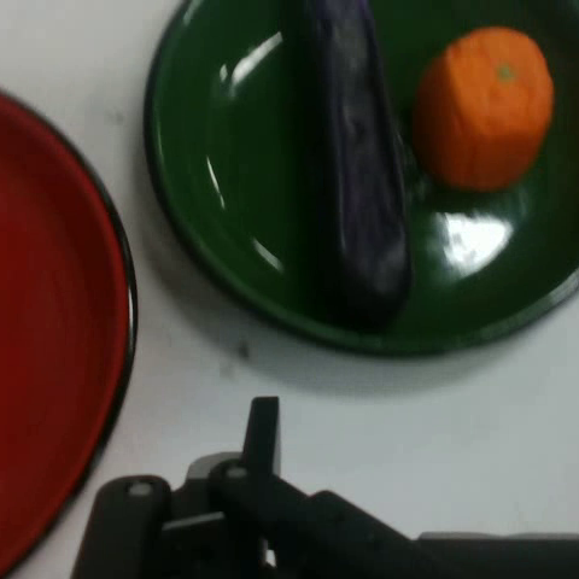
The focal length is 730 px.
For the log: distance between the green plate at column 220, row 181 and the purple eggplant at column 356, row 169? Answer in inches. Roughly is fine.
approximately 3 inches
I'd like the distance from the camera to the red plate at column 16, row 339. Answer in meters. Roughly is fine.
approximately 0.32 meters
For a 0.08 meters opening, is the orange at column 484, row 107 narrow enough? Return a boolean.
true
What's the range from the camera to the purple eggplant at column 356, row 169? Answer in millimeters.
approximately 313 millimeters
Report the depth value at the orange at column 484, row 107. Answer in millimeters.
approximately 311 millimeters
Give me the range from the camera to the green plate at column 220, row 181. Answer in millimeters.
approximately 343 millimeters
